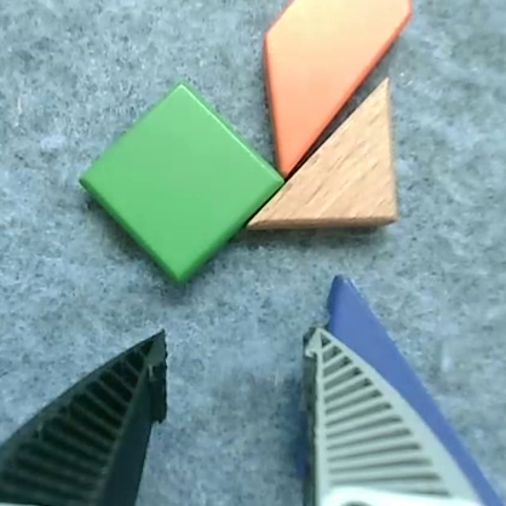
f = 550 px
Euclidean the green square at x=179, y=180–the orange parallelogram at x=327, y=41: 4.8 cm
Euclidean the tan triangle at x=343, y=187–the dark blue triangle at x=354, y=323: 3.2 cm
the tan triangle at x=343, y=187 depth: 12.7 cm
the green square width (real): 3.5 cm
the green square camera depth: 12.8 cm
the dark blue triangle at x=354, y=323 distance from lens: 12.4 cm
